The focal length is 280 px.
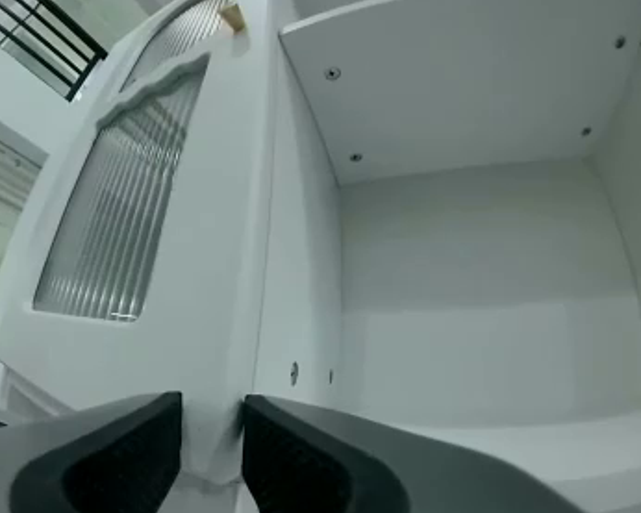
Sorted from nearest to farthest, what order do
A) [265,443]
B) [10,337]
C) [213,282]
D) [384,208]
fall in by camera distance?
[265,443] → [213,282] → [10,337] → [384,208]

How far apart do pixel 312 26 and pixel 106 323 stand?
0.29 m

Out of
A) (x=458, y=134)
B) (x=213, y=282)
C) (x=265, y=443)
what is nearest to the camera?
(x=265, y=443)

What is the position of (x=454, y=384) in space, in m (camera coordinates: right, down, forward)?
(0.158, 0.139, 0.308)

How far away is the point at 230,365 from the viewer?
110 mm

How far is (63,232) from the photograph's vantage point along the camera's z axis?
0.632 ft

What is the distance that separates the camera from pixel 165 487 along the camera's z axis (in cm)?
7.6

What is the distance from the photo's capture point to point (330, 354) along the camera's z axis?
0.28 m

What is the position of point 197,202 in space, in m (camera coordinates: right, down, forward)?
(-0.065, -0.030, 0.140)

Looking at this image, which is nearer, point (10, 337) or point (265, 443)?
point (265, 443)

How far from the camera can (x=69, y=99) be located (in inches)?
52.83

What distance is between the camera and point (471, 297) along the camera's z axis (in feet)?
1.10

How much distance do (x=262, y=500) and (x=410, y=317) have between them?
29.7cm

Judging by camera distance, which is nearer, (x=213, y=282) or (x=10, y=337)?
(x=213, y=282)

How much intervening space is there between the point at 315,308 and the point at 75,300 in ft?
0.63

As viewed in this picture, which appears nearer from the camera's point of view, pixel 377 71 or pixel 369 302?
pixel 377 71

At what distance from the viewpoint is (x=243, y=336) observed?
0.385 feet

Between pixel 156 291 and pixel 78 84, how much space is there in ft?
8.27

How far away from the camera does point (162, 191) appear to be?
17.1 centimetres

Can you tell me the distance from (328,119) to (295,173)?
0.15 meters

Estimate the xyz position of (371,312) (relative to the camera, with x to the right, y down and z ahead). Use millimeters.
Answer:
(66, 70, 368)

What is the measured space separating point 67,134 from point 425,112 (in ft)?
5.86

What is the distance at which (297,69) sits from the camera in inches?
10.01
